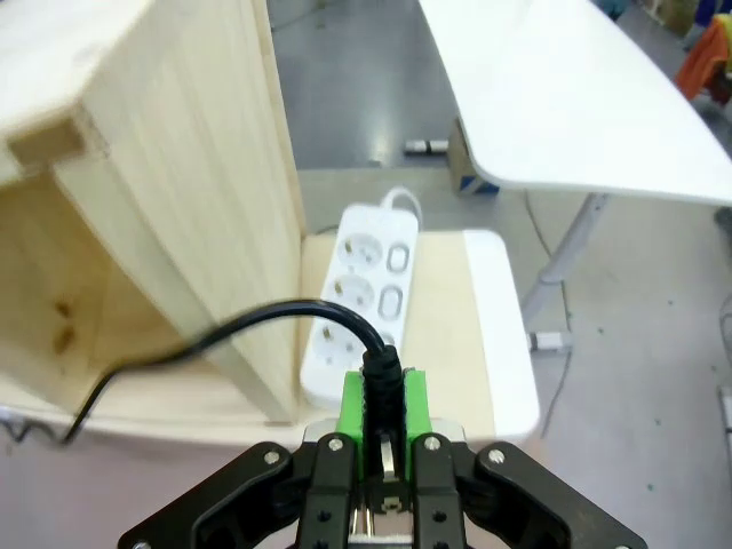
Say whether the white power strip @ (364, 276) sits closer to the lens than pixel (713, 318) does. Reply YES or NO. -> YES
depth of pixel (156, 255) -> I'd estimate 11.9 centimeters.
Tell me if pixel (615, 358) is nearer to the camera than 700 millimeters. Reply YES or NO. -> NO
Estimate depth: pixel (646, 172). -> I'd estimate 55.2 centimeters.
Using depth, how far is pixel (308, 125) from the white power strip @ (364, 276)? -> Approximately 182.0 centimeters.
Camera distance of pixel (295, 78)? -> Depth: 218.6 centimeters.
